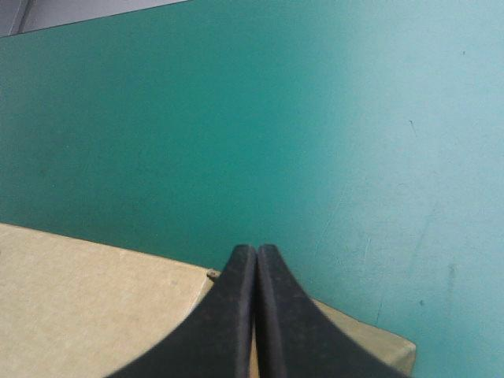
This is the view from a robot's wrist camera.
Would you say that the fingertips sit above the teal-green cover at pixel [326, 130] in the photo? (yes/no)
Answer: No
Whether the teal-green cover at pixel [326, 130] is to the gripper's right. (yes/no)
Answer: Yes
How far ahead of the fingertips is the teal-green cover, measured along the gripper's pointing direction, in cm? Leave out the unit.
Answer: 31.9
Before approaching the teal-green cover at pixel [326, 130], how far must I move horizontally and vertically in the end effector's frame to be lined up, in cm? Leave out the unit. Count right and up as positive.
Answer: 8.1, -3.8
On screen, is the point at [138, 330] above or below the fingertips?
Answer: Below
